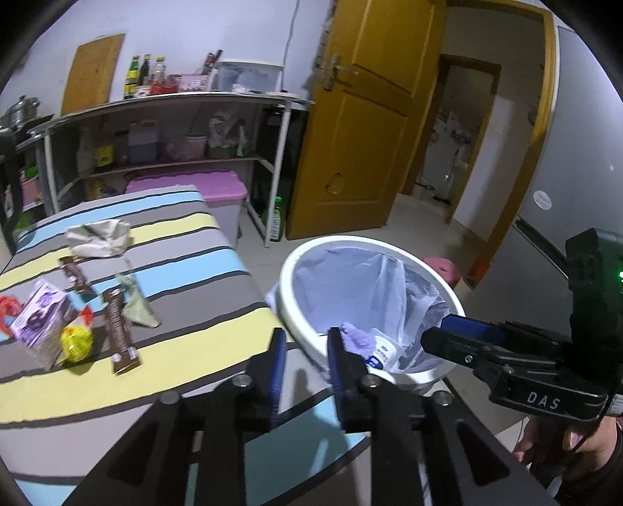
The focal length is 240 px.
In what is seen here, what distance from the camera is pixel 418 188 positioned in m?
2.736

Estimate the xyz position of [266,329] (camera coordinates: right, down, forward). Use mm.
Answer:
(-38, 51, 207)

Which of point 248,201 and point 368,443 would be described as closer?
point 368,443

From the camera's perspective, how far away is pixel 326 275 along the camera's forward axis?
35.5 centimetres

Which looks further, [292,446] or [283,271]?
[283,271]

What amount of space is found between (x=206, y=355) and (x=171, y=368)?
3.2 centimetres

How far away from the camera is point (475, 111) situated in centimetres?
217.9

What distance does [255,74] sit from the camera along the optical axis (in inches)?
31.65

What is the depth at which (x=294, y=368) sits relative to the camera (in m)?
0.182

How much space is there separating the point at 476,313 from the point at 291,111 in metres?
1.309

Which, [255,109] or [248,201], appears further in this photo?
[248,201]

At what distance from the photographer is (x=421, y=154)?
7.960 feet

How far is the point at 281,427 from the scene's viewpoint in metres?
0.141

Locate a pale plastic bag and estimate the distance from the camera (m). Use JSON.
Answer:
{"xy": [350, 285], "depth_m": 0.378}

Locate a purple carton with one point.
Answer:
(39, 315)

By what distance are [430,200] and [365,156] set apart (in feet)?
7.047

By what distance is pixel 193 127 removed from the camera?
0.998 meters

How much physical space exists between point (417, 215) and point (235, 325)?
2.351 meters

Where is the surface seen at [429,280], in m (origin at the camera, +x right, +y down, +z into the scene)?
(0.183, 0.014, 0.331)
